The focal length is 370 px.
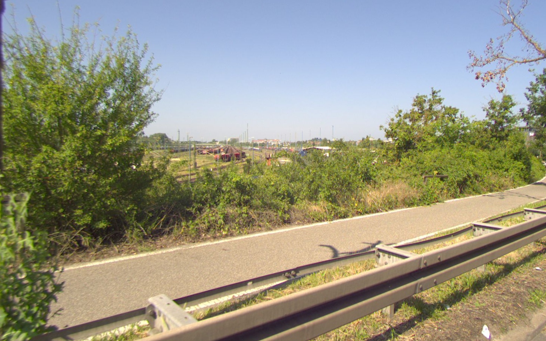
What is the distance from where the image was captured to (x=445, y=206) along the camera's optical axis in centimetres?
1008

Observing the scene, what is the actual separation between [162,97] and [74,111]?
1.40 meters

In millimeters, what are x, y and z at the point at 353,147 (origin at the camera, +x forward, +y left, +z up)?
(11383, -2511, 666)

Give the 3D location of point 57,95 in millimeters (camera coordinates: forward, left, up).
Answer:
(4597, 2592, 875)

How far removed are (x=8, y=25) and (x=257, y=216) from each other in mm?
5235

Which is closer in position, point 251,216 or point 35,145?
point 35,145

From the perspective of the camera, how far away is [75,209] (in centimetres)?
484

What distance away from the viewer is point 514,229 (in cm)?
697

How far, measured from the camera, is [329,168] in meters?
8.29

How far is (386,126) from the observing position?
19937mm

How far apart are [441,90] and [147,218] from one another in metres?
27.8

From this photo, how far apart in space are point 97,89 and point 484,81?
10.5 m

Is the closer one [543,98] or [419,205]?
[419,205]

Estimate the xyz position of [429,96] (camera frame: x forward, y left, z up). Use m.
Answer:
(28.08, -12.03, 5.47)

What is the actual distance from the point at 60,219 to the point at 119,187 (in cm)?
86

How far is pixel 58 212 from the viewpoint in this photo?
471cm

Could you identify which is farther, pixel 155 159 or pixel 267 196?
pixel 267 196

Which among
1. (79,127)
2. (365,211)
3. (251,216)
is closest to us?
(79,127)

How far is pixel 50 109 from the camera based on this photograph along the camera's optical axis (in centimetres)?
446

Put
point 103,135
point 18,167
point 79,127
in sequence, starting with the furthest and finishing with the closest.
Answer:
point 103,135
point 79,127
point 18,167

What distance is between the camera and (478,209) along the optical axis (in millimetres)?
9794

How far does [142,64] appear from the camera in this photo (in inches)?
231

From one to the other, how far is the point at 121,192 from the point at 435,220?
6.36 meters
